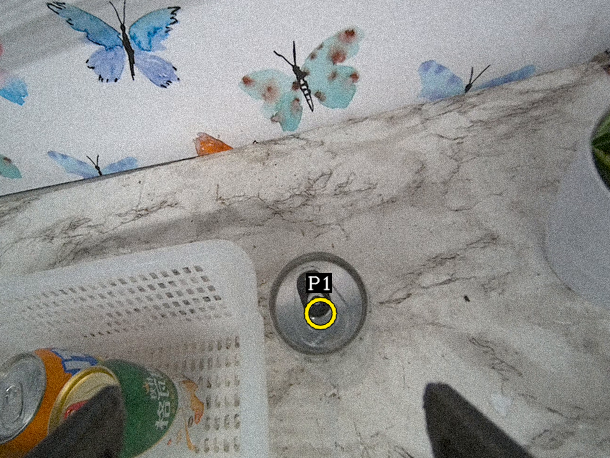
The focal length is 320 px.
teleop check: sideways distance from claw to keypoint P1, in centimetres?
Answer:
Something like 2.8 centimeters right.
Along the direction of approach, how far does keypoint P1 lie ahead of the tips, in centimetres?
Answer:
6.8 centimeters forward.
